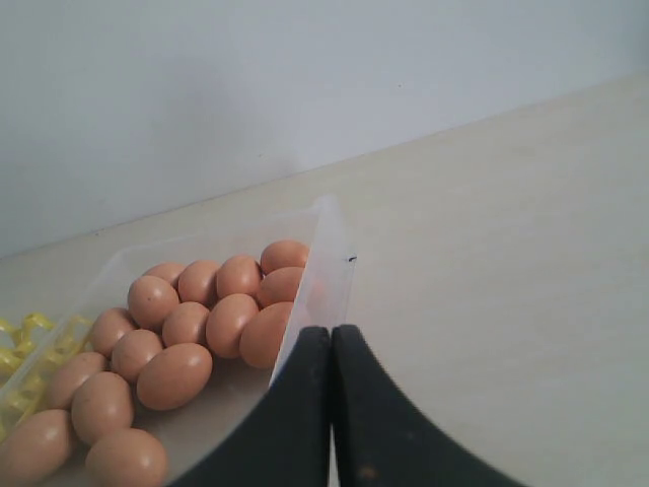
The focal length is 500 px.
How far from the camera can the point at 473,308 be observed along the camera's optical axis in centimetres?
40.1

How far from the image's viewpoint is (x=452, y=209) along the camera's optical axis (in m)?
0.533

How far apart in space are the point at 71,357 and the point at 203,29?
0.404 meters

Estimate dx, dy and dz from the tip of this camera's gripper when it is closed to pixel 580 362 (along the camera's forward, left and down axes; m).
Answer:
(0.212, -0.168, 0.058)

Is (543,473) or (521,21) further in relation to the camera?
(521,21)

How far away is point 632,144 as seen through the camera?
0.545 m

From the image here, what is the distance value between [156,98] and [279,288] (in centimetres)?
37.9

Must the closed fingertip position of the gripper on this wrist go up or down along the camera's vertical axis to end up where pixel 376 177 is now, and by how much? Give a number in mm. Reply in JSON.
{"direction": "up", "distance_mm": 95}

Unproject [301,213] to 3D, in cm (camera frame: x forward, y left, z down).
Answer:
(47.2, 2.0, -1.0)

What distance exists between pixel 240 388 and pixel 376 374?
329 mm

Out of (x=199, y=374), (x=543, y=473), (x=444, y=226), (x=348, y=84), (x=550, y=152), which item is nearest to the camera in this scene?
(x=543, y=473)

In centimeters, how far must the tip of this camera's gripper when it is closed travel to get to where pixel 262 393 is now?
28.6

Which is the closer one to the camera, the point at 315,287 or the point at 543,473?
the point at 543,473

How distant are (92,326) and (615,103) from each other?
25.86 inches

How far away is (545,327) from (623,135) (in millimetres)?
319

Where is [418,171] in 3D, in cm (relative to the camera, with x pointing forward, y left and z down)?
(62.9, -12.0, -6.6)

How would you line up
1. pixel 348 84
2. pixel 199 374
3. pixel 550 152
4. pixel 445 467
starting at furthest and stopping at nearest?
1. pixel 348 84
2. pixel 550 152
3. pixel 199 374
4. pixel 445 467

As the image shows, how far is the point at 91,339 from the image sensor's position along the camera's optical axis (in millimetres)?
457

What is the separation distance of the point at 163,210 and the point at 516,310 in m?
0.538

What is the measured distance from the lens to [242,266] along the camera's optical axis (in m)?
0.465

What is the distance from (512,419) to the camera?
311 mm

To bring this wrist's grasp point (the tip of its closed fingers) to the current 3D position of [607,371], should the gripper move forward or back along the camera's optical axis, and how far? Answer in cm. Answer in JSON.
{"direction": "forward", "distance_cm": 20.1}

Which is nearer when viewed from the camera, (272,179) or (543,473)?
(543,473)

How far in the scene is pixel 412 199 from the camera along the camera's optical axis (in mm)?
575

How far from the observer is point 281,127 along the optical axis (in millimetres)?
690

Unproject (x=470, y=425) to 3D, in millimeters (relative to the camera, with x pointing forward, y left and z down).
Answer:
(316, -92, 126)

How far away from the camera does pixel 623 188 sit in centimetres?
48.2
